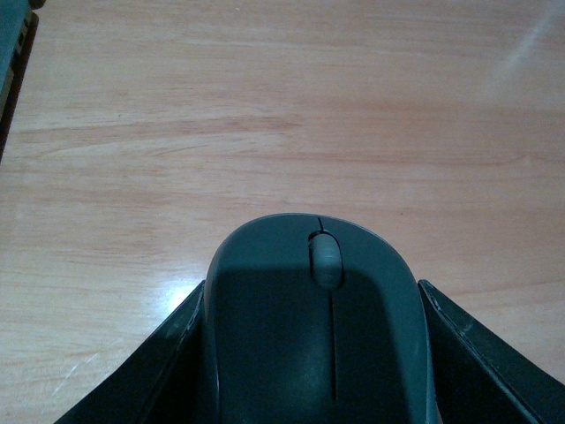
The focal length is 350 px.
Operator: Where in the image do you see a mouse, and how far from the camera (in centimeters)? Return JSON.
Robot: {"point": [313, 326], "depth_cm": 7.6}
